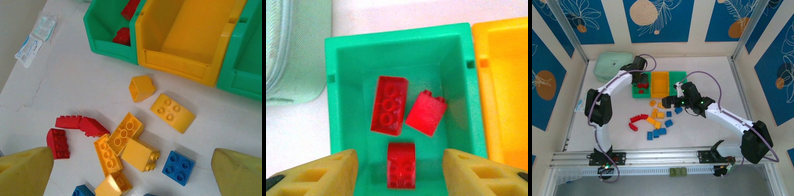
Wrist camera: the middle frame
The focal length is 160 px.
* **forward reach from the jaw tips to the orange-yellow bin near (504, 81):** 12 cm.
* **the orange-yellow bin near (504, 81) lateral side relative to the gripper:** Right.
